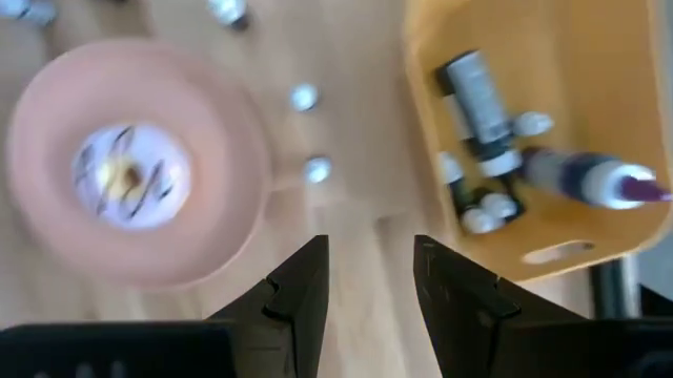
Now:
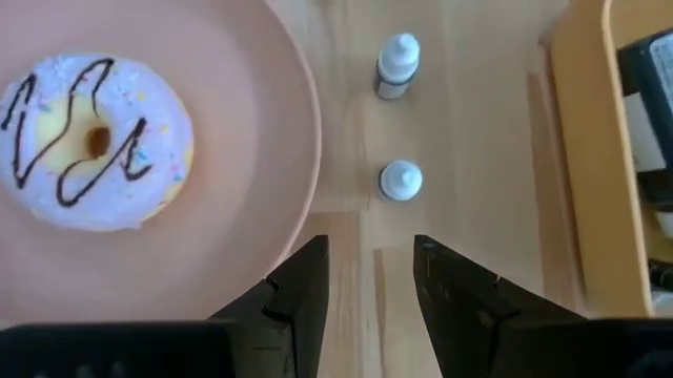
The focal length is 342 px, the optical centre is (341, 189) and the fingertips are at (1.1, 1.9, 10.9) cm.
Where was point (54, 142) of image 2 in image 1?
[111, 184]
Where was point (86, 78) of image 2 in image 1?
[120, 141]
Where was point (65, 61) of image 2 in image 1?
[107, 132]
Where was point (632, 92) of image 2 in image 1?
[449, 94]
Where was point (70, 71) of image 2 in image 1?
[110, 139]
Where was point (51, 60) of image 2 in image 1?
[97, 133]
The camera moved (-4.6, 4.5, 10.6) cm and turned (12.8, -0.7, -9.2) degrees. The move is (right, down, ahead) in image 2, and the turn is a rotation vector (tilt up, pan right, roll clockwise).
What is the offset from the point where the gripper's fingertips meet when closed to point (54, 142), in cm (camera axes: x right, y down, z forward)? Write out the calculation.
In image 1: (111, 184)
Lens distortion: small
Corrected for the turn = (111, 184) rotated by (-12.8, 0.7, 9.2) degrees = (112, 224)
Disparity in y = 224 - 142 = 82 px
Pixels from centre = 224 - 189 = 35 px
Depth = (focal length * move down - pixels from centre * move ahead) / disparity = (342 * 4.5 - 35 * 10.6) / 82 = (1539 - 371) / 82 = 1168 / 82 = 14.2 cm
Right of the camera: about -12.1 cm
Down from the camera: about -2.0 cm
From the fingertips = (right, down, depth) - fingertips = (-12.1, -2.0, 14.2) - (1.1, 1.9, 10.9) = (-13.2, -3.9, 3.3) cm
Between the fingers? no
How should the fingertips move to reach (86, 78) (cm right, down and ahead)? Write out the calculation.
In image 1: (120, 141)
Lens distortion: small
Corrected for the turn = (120, 141) rotated by (-12.8, 0.7, 9.2) degrees = (134, 184)
Disparity in y = 184 - 78 = 106 px
Pixels from centre = 184 - 189 = -5 px
Depth = (focal length * move down - pixels from centre * move ahead) / disparity = (342 * 4.5 - (-5) * 10.6) / 106 = (1539 - (-53)) / 106 = 1592 / 106 = 15.0 cm
Right of the camera: about -11.3 cm
Down from the camera: about -5.0 cm
From the fingertips = (right, down, depth) - fingertips = (-11.3, -5.0, 15.0) - (1.1, 1.9, 10.9) = (-12.4, -6.9, 4.1) cm
Between the fingers? no
